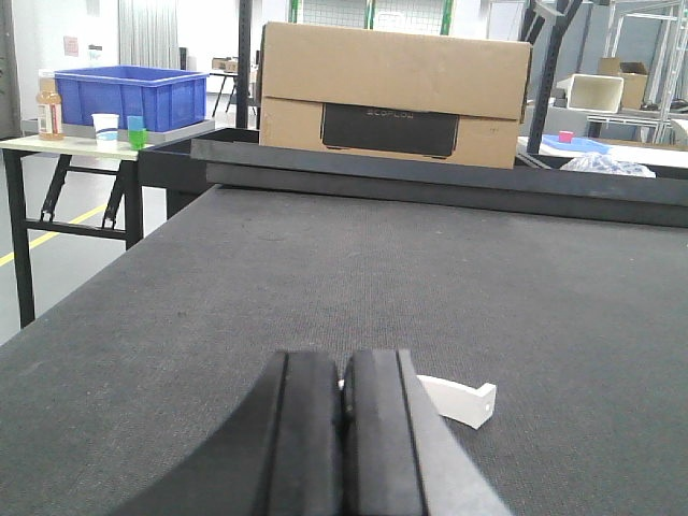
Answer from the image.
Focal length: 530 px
> If the green cup @ (137, 139) swapped spots with whatever lies at the centre of the frame, would the centre item head left or right?
left
> If a hand at the photo's centre retreats from the green cup @ (137, 139), does it go right or left?
right
